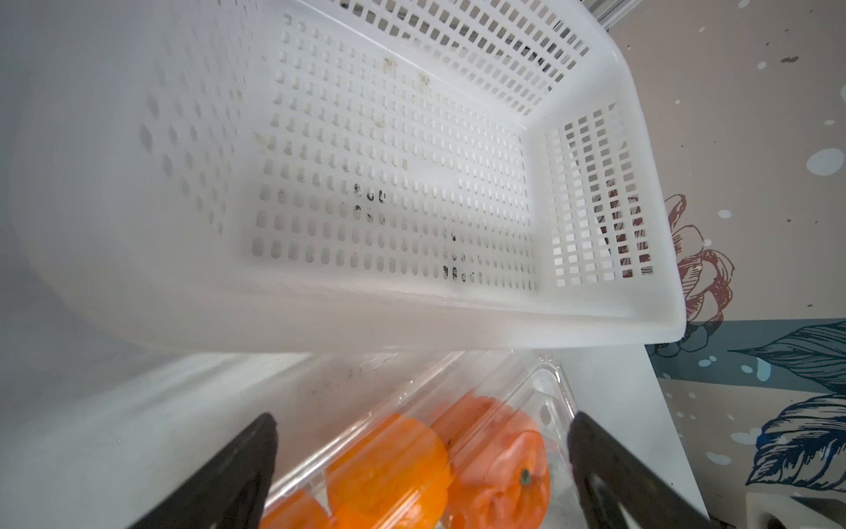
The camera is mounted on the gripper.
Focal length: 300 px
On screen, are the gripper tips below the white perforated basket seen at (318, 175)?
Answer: Yes.
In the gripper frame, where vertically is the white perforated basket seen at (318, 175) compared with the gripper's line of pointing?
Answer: That's 43 mm up, gripper frame.
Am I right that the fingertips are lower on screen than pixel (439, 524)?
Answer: No.
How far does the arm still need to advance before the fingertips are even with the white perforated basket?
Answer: 146 mm ahead.
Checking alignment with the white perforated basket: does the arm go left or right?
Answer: Pretty sure it's left.
